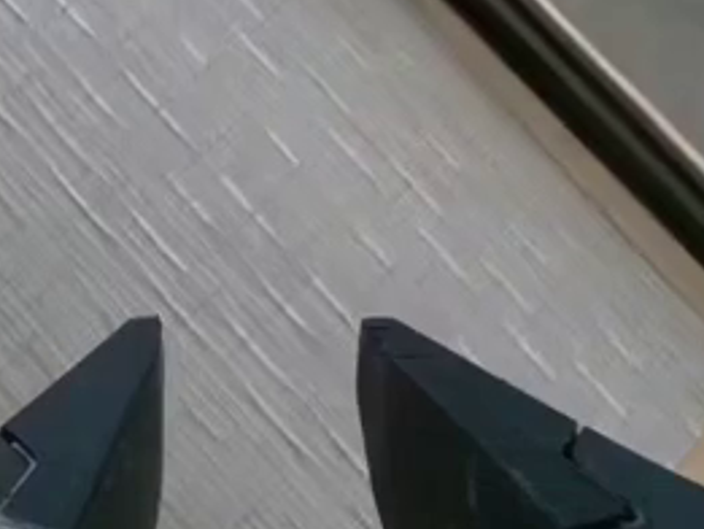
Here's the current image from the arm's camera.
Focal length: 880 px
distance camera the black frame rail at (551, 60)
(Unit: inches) around 15.4 inches
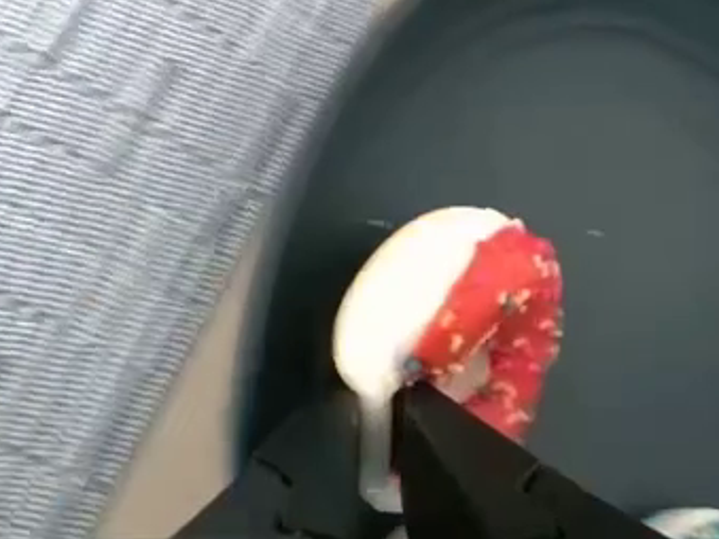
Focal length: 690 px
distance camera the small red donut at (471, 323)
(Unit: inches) around 4.4 inches
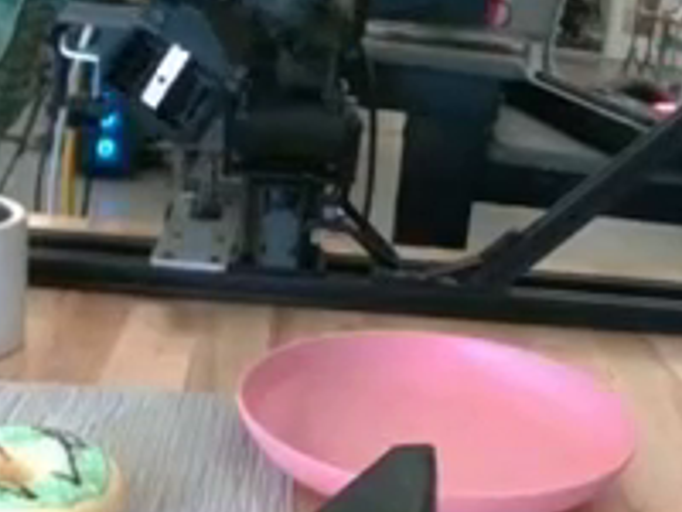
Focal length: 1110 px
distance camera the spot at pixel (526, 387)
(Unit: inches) around 23.4 inches
